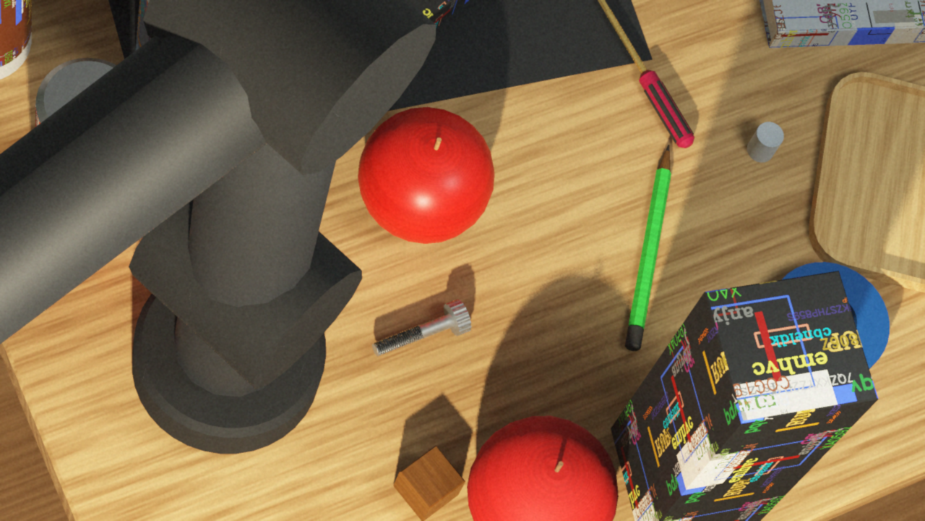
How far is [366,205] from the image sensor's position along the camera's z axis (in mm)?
1294

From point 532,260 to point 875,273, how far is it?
201mm

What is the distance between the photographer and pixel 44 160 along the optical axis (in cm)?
90.4

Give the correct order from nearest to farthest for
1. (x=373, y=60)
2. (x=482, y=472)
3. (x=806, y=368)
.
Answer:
(x=373, y=60), (x=806, y=368), (x=482, y=472)

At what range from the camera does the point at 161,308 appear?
124.5 centimetres

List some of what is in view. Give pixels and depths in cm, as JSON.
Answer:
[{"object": "screwdriver", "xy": [656, 91], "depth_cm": 137.5}, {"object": "box", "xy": [743, 401], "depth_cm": 109.8}]

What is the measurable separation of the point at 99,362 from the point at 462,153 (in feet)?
0.744

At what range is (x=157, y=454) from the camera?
1.250 meters

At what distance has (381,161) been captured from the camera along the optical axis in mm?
1274

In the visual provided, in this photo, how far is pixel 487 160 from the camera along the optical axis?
4.223ft

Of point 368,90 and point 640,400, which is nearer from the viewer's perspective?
point 368,90

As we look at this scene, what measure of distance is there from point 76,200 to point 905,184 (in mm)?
638

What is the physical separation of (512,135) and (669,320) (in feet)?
0.466

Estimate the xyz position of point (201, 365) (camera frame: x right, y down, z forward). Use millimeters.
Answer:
(-134, 54, 1205)

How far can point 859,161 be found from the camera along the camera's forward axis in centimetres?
139.0

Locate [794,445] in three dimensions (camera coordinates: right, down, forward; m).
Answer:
(0.164, 0.091, 1.155)

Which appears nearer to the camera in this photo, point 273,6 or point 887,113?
point 273,6

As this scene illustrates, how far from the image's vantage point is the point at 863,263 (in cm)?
136.3
